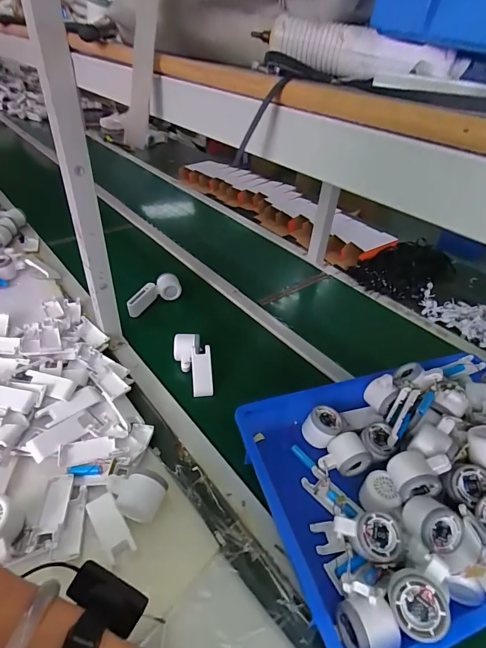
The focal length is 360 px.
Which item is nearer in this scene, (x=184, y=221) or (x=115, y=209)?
(x=115, y=209)

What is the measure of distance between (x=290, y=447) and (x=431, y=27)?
0.569 meters

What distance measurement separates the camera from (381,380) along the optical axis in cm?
63.7

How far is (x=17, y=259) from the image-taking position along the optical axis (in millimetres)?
968

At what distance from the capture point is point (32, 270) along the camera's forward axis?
3.136ft

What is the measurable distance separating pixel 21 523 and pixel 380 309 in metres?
0.913

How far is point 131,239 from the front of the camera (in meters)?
1.273

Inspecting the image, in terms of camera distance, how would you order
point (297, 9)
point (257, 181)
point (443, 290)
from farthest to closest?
point (257, 181) > point (443, 290) > point (297, 9)

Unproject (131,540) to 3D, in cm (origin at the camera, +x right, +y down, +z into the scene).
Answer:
(-15.2, 29.4, 49.0)

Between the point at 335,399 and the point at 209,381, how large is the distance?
24.7cm

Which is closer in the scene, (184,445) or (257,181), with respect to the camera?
(184,445)

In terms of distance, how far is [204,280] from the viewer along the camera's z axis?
3.393 feet

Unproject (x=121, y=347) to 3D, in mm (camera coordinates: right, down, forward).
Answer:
(-267, 51, 792)

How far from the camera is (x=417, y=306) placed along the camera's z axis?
3.344 feet

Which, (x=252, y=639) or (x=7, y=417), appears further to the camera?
(x=7, y=417)

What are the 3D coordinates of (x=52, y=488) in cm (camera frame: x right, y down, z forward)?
(-27.8, 24.1, 53.0)

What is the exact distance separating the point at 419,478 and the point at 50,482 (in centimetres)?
52.9

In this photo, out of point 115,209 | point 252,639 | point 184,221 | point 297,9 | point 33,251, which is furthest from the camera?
point 184,221

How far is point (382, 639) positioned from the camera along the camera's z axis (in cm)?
39.5

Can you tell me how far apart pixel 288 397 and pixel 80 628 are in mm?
426

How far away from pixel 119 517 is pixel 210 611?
0.168 m

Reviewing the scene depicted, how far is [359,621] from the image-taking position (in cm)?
41.6

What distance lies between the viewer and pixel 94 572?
1.108 feet
